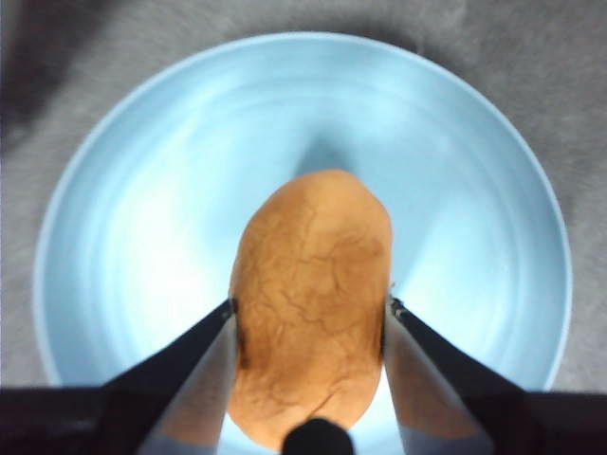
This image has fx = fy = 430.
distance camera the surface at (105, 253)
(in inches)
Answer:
About 6.6 inches from the camera.
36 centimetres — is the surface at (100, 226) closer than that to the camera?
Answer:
Yes.
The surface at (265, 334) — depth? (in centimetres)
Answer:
Estimated at 11.3 centimetres.
